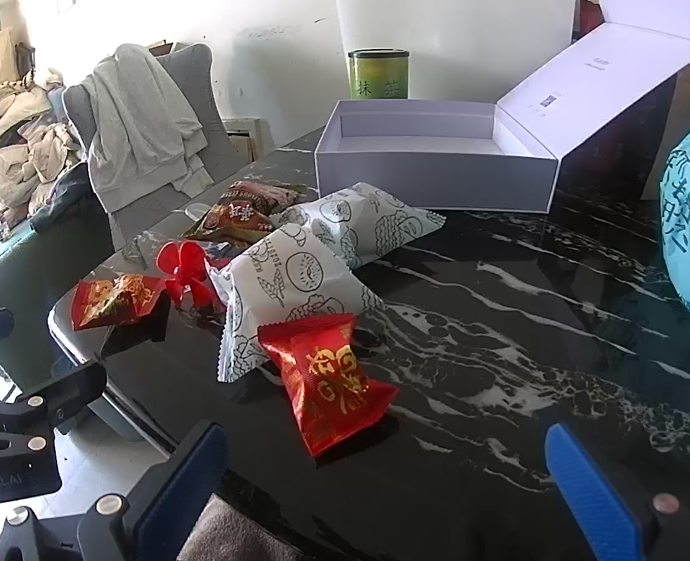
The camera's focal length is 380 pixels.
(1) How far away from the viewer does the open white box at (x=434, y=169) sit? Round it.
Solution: 31 centimetres
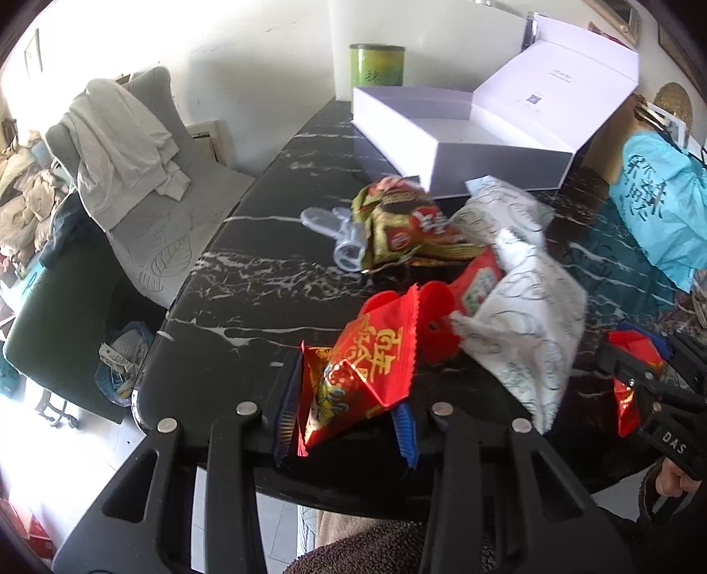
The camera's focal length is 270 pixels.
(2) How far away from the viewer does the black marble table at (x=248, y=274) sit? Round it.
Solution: 18 centimetres
